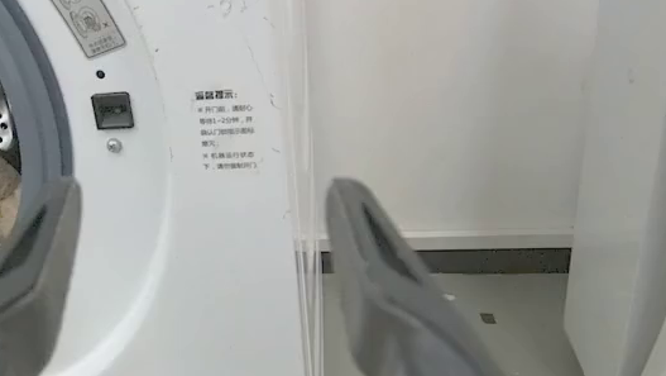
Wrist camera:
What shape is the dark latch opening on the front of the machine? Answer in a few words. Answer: Roughly square.
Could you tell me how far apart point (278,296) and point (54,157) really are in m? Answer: 0.162 meters
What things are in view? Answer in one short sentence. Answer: A white washing machine with printed text, a white wall, a pale floor and grey gripper fingers are in view.
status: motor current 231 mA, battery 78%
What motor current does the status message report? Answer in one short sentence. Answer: The motor current is 231 mA.
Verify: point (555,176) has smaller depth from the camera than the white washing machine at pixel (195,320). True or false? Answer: false
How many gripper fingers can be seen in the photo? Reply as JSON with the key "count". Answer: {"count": 2}
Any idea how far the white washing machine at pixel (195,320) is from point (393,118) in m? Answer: 0.554 meters
